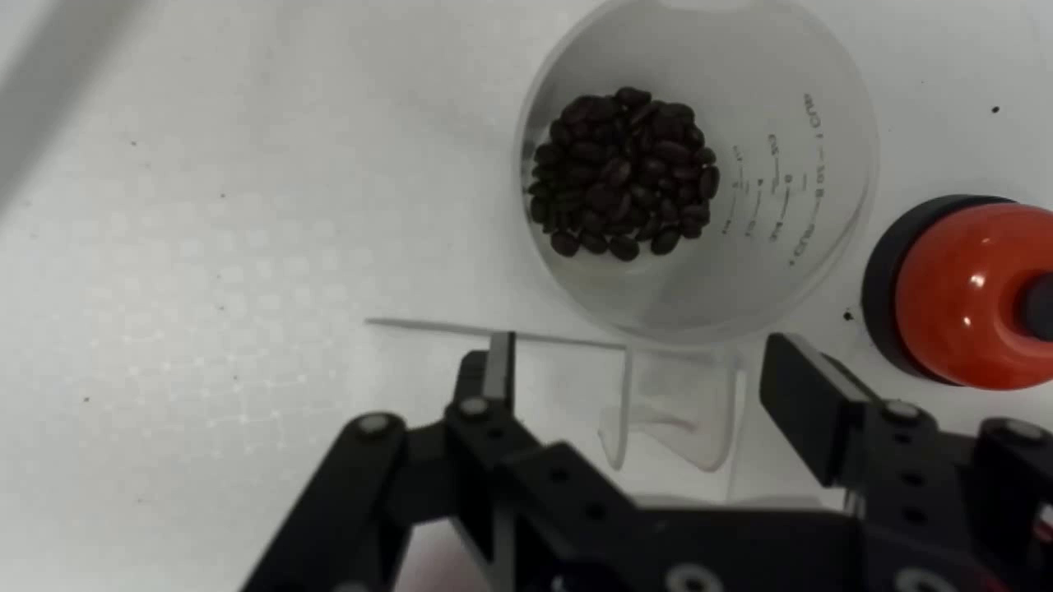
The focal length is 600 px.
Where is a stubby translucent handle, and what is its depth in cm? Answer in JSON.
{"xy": [681, 387], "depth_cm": 23.2}
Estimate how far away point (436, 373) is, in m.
0.227
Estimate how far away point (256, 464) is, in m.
0.230
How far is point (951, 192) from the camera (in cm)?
22.7
